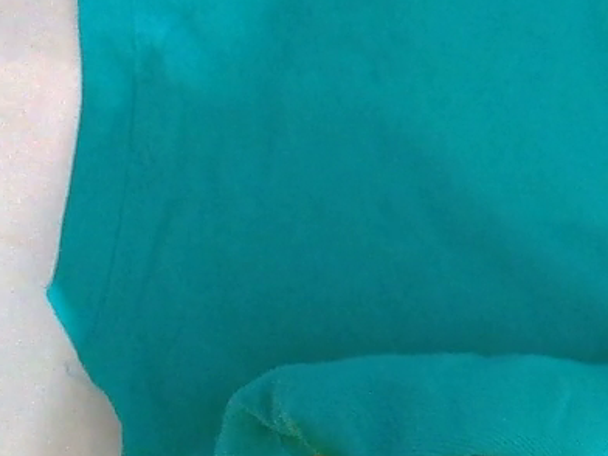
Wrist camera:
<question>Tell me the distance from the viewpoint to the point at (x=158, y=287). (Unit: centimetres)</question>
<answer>20.0</answer>
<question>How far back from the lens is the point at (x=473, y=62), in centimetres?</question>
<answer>22.4</answer>
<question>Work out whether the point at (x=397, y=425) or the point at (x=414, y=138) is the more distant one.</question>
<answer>point at (x=414, y=138)</answer>
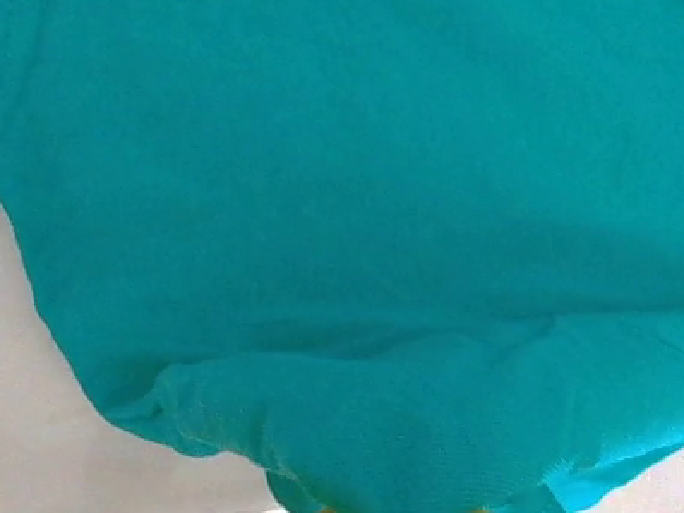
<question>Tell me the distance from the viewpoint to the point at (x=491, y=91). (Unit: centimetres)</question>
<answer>21.5</answer>
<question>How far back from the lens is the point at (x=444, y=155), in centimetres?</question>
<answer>21.2</answer>
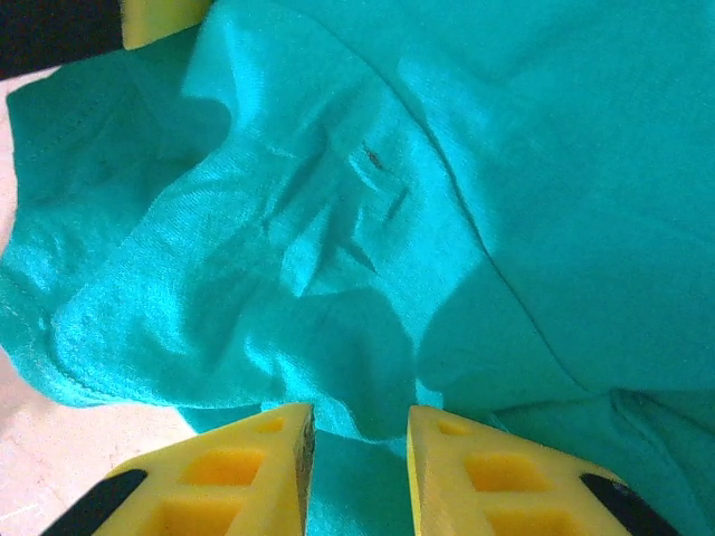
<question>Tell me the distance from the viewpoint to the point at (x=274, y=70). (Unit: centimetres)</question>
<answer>12.5</answer>
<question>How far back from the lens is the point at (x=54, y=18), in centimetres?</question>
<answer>8.7</answer>
